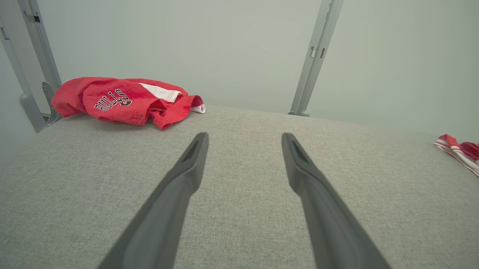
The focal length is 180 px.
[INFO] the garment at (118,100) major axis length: 0.265 m
